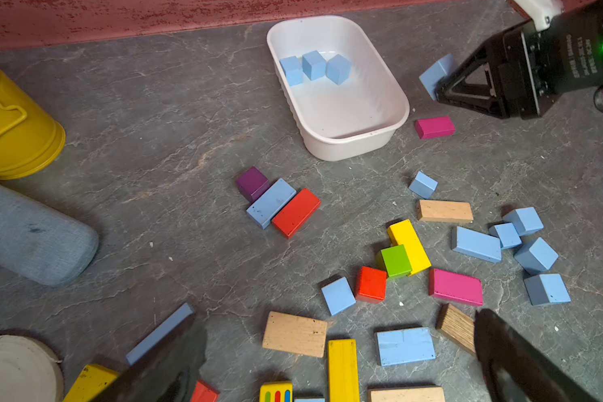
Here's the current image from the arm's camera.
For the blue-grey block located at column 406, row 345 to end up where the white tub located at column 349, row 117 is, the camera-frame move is 0.054 metres to the left, 0.255 metres up and 0.163 metres forward.
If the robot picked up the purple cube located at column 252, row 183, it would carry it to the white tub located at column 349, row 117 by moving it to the right in the frame.
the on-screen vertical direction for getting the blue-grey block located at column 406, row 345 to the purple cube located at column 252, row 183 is up
